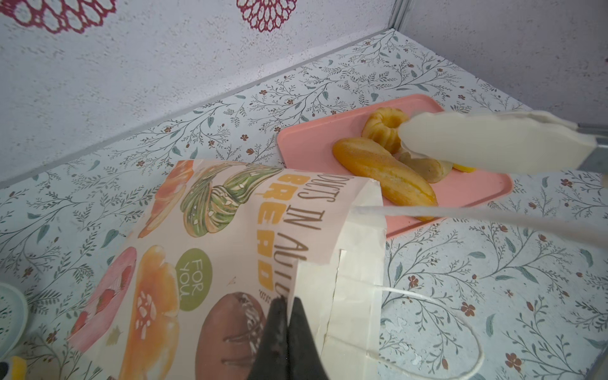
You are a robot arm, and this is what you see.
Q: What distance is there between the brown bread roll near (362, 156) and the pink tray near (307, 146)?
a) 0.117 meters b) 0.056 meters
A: a)
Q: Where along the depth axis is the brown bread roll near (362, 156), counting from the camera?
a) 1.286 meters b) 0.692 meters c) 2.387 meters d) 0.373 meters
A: d)
